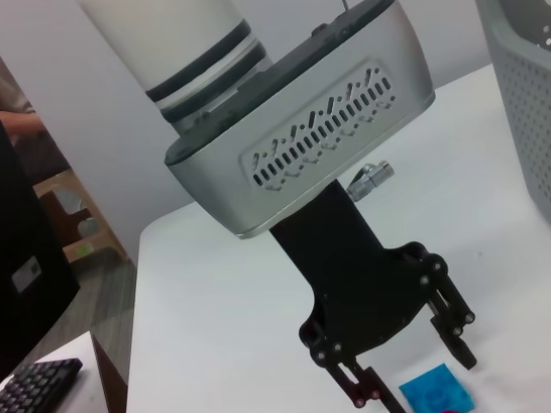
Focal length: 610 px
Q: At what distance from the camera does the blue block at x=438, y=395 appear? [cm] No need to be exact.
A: about 36 cm
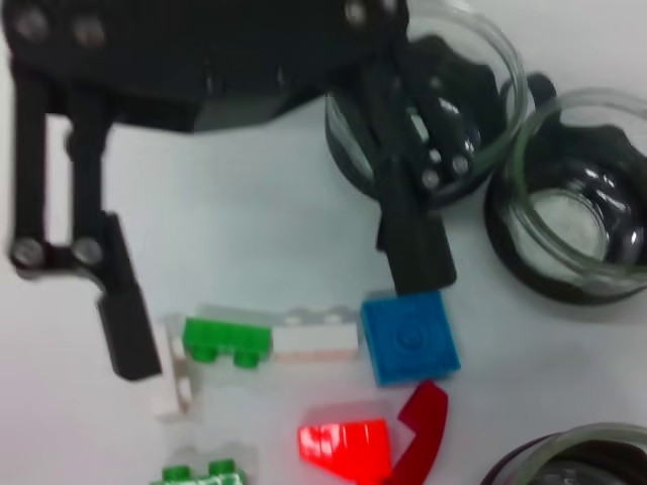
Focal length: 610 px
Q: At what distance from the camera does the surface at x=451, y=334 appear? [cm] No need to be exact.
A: about 24 cm
